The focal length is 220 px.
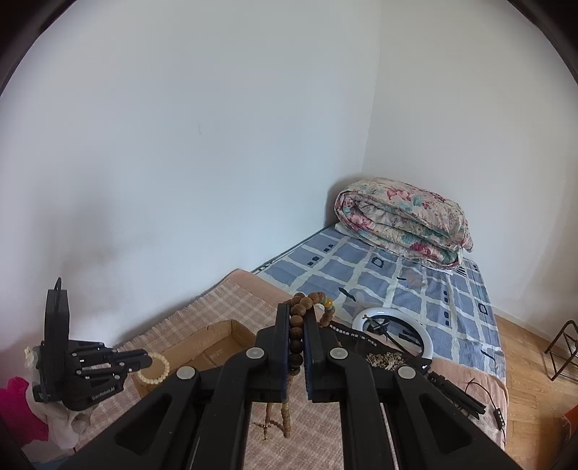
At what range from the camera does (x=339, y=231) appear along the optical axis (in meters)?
1.169

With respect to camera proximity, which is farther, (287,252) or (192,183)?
(287,252)

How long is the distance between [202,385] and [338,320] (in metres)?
0.575

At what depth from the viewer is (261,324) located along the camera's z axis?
534mm

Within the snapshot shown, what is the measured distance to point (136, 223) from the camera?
1.165 feet

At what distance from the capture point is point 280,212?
2.611ft

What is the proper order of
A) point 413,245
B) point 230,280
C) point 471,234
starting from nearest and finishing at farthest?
1. point 230,280
2. point 413,245
3. point 471,234

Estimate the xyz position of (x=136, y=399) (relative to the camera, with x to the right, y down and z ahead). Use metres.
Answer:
(-0.301, 0.288, 0.281)

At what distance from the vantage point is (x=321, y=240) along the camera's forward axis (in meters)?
1.070

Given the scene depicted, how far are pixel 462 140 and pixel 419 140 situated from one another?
30.9cm

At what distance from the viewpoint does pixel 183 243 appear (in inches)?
18.95

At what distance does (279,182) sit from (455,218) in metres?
0.803

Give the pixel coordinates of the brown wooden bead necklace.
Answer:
[296, 334]

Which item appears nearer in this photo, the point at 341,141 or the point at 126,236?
the point at 126,236

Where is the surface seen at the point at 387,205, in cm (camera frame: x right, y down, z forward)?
(45.4, -21.5, 96.1)

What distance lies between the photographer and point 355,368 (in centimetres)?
6.7

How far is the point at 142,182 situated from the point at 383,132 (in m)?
1.433

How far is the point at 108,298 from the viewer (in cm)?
34.0
